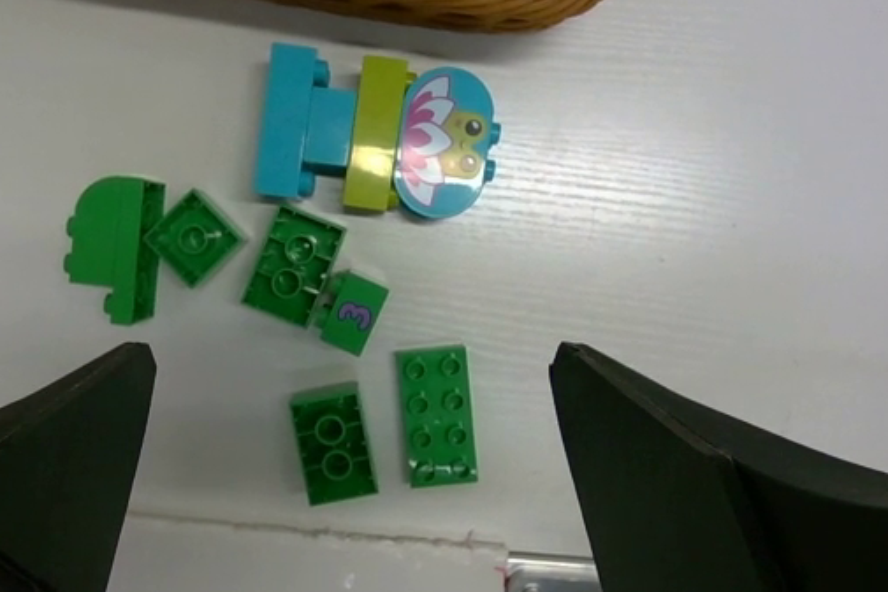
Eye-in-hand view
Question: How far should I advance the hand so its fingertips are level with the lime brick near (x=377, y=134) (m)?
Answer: 0.15

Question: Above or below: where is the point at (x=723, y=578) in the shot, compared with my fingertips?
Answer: Below.

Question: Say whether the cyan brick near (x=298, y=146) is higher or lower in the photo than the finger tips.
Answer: Higher.

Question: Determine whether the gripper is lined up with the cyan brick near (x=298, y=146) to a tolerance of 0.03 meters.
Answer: No.

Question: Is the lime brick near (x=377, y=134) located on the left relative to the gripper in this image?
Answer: No.

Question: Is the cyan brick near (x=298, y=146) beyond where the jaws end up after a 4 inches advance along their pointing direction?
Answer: Yes.

